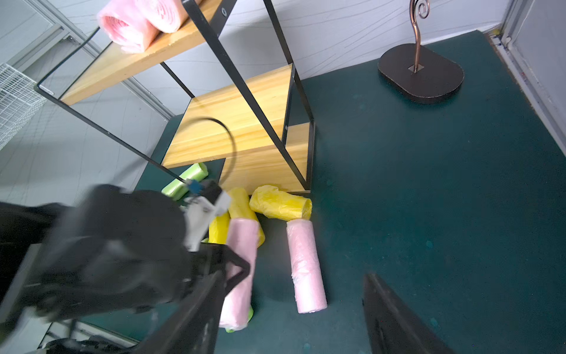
- How much jaw opening does the pink roll seen at (309,294) require? Measure in millimeters. No need to be exact. Just the number.
= 48
- Distance, the yellow roll seen at (278,204) to the pink roll seen at (309,294)? Measure in millimeters. No need to be exact. Just the number.
= 166
- Before I go further, how long is the yellow roll seen at (278,204)? Measure in millimeters. No need to be exact. Just the number.
= 138
- The pink roll seen at (309,294) or the yellow roll seen at (278,204), which one's closer?
= pink roll
